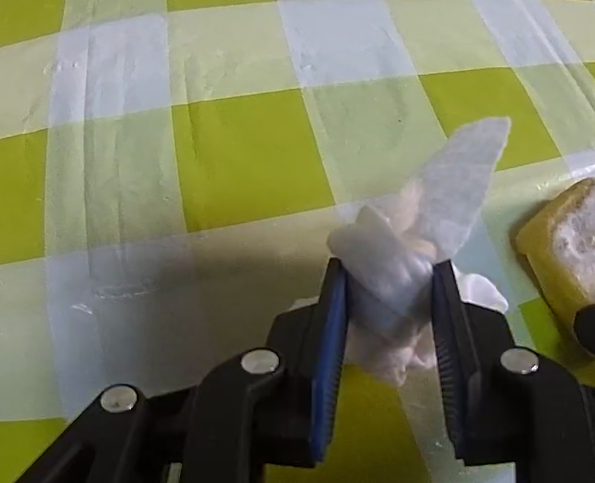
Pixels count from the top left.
Does the camera see the spot at pixel (148, 23) at a greater distance than the spot at pixel (430, 411)? (Y/N)

Y

What is the direct line distance between the spot at pixel (101, 188) and the spot at pixel (118, 326)?

The distance is about 2.1 inches.

the depth at the spot at pixel (101, 188)?

I'd estimate 6.7 inches.

depth from camera for the spot at pixel (286, 71)

The camera is 7.7 inches from the spot at pixel (286, 71).

